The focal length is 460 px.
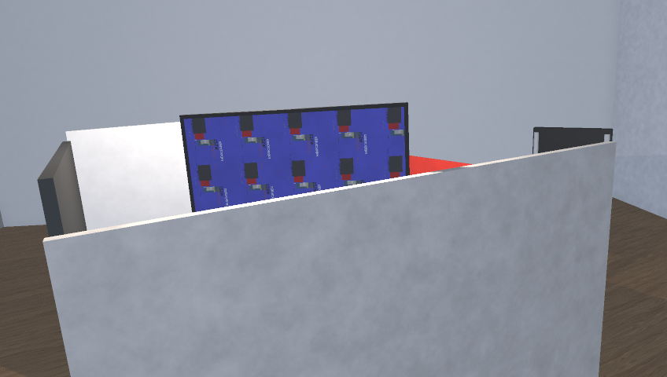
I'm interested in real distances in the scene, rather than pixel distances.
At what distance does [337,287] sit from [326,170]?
11.10 inches

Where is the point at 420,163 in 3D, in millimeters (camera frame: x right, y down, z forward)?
(335, -96, 1763)

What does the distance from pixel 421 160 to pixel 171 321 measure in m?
1.237

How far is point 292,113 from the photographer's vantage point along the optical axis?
0.998 metres

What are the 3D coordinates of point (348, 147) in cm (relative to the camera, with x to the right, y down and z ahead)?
(3.4, -9.1, 100.6)

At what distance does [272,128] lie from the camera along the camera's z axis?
100.8cm

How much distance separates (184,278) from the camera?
715mm

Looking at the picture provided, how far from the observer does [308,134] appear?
100.6 cm

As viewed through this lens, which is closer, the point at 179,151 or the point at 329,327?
the point at 329,327

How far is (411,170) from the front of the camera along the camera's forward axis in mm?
1812

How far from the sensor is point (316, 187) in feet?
3.382

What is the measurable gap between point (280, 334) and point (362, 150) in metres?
0.426

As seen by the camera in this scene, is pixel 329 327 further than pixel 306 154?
No

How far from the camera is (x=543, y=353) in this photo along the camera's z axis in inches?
46.78

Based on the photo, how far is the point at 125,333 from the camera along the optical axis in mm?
688

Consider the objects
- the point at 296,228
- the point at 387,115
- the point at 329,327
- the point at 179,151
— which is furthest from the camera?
the point at 179,151

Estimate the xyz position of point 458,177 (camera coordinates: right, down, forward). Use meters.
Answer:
(0.260, -0.022, 0.948)

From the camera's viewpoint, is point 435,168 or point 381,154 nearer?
point 381,154

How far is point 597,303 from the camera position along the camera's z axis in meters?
1.265

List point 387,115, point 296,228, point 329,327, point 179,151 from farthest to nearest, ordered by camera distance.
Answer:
point 179,151, point 387,115, point 329,327, point 296,228

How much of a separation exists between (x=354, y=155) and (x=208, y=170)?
1.097 ft

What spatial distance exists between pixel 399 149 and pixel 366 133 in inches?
3.25

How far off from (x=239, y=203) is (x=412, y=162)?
0.926 m
